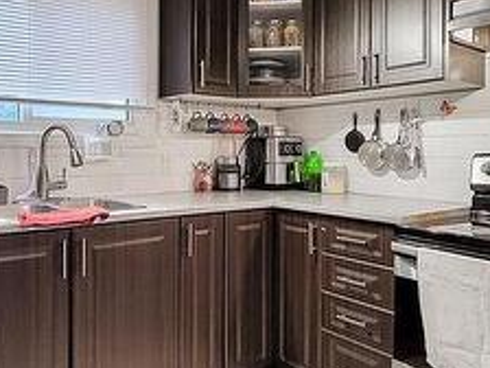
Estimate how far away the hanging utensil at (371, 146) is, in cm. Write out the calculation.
Edges: (376, 109), (383, 175)
True span ≈ 35.4 cm
Span in the image = sqrt((383 - 376)^2 + (175 - 109)^2) = 66 px
Focal length ≈ 500 px
Depth = focal length * true span / span in the image = 500 * 35.4 / 66 = 268.2 cm
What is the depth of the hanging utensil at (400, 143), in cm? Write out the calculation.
Edges: (399, 111), (402, 175)
True span ≈ 33.0 cm
Span in the image = sqrt((402 - 399)^2 + (175 - 111)^2) = 64 px
Depth = focal length * true span / span in the image = 500 * 33.0 / 64 = 257.8 cm
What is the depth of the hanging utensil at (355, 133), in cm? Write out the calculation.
Edges: (358, 115), (345, 149)
True span ≈ 20.2 cm
Span in the image = sqrt((358 - 345)^2 + (149 - 115)^2) = 36 px
Depth = focal length * true span / span in the image = 500 * 20.2 / 36 = 280.6 cm
